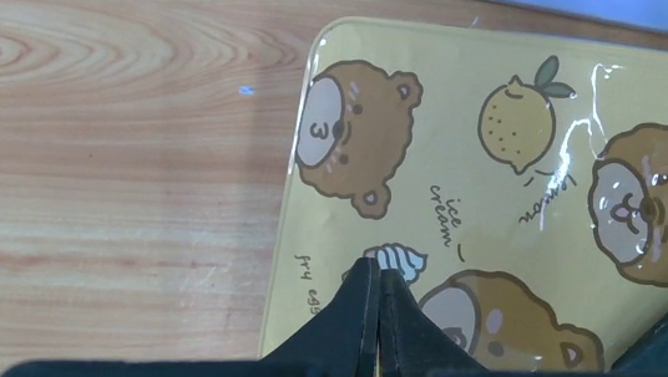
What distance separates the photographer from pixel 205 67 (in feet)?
1.089

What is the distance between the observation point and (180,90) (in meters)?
0.331

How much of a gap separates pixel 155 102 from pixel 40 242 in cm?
10.5

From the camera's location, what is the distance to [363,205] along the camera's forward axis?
0.218 meters

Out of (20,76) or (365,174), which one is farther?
(20,76)

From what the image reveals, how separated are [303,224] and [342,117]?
46 mm

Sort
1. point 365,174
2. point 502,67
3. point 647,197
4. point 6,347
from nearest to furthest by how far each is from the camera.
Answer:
point 647,197
point 502,67
point 365,174
point 6,347

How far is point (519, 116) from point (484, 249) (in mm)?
51

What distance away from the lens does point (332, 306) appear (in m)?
0.109

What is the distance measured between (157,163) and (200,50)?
0.072 m

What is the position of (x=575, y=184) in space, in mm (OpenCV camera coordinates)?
(86, -1, 186)

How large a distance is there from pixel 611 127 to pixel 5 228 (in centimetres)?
32.6

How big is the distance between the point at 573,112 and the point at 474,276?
71 millimetres

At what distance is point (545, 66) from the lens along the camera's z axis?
18.9 cm

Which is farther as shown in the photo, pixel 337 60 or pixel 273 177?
pixel 273 177

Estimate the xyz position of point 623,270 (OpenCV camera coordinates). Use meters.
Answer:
(0.101, 0.029, 0.178)

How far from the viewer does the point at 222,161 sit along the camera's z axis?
0.328 meters

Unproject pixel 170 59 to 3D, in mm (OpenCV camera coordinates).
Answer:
(-97, -77, 333)

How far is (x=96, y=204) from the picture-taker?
1.075ft

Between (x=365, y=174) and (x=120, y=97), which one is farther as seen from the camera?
(x=120, y=97)

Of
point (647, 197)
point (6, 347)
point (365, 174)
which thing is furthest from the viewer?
point (6, 347)

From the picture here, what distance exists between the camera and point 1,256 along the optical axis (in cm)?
32.6

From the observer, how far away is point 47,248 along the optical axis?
0.326 meters
